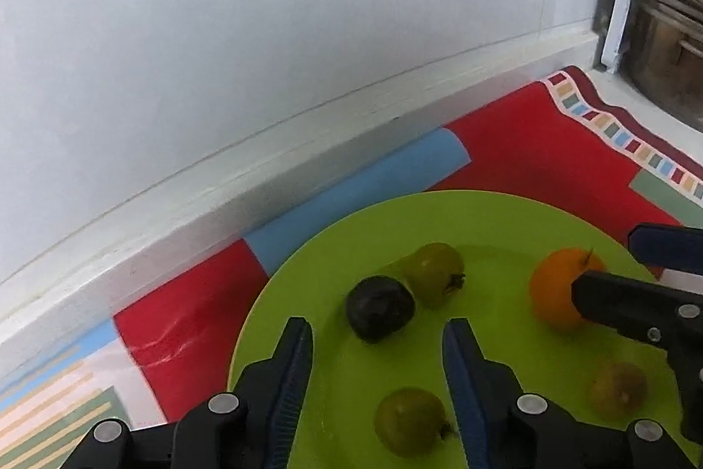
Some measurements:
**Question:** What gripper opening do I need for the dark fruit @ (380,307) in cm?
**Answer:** 2.9 centimetres.

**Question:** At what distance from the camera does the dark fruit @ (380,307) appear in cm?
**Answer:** 16.9 centimetres.

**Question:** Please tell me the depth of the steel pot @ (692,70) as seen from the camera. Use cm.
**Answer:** 29.8 centimetres.

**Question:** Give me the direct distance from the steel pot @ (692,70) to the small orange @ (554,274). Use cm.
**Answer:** 33.2 centimetres.

